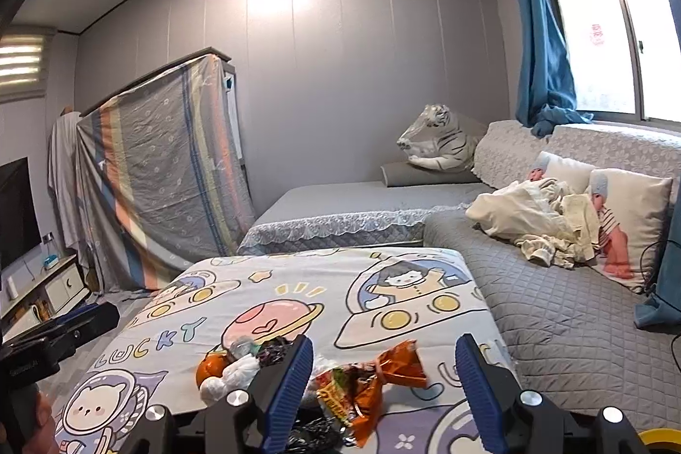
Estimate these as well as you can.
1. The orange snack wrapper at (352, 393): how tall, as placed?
5.7 centimetres
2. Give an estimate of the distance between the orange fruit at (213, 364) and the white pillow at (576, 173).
131.7 centimetres
